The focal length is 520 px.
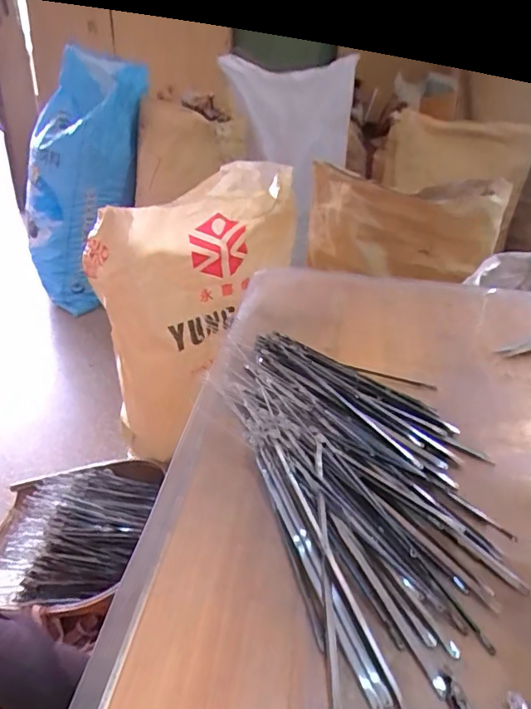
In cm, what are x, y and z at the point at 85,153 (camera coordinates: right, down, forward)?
(-53.0, -59.3, 153.7)

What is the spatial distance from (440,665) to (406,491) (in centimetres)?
11.0

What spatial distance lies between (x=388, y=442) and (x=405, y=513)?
0.218ft

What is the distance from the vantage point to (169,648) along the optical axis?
0.27 meters

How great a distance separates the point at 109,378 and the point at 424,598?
132.6cm

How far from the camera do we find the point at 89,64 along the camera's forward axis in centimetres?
151.2

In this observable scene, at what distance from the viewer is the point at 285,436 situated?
1.261 feet

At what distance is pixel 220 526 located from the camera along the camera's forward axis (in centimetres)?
33.4

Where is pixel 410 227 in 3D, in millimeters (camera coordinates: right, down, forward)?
(260, -227, 936)

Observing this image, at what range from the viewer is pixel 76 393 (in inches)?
59.50

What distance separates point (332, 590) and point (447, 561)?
0.08 metres

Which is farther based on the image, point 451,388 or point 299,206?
point 299,206

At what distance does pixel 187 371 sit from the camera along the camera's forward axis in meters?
0.92

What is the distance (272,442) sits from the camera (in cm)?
35.5

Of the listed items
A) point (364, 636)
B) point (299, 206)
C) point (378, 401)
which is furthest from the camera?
point (299, 206)

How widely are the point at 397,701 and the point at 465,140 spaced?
4.014 feet

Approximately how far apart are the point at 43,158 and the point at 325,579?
1.64 metres

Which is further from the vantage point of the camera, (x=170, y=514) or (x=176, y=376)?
(x=176, y=376)

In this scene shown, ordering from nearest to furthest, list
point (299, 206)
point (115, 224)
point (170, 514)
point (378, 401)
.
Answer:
point (170, 514)
point (378, 401)
point (115, 224)
point (299, 206)

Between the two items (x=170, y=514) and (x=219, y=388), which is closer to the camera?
(x=170, y=514)

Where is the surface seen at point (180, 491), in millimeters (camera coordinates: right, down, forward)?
(-57, 92, 351)

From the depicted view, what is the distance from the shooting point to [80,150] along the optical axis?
1537 mm

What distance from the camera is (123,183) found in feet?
5.13
